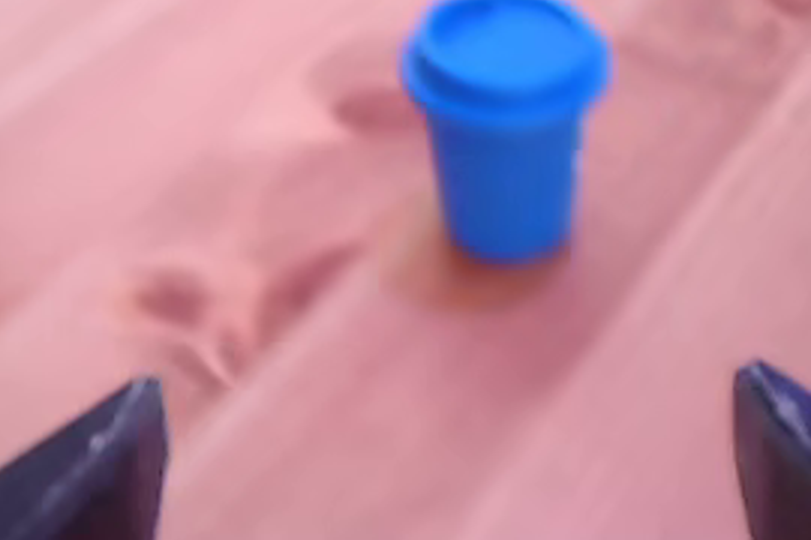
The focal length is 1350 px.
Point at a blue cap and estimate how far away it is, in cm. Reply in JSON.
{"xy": [503, 55], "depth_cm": 23.3}
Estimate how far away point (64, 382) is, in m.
0.233
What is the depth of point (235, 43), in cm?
31.4
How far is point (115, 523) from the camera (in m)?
0.111
